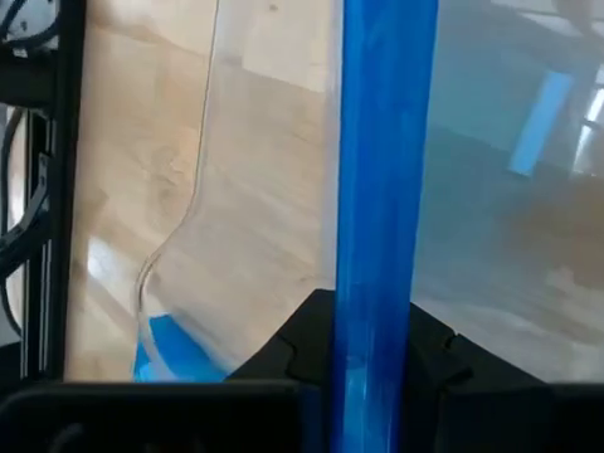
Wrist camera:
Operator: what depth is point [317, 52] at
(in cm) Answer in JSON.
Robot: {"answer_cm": 21.6}
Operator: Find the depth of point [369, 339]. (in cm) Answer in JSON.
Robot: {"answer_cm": 6.8}
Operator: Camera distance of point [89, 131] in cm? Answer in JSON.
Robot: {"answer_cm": 38.2}
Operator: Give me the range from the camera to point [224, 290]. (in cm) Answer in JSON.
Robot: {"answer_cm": 29.1}
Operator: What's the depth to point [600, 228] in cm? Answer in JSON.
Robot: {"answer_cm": 14.7}
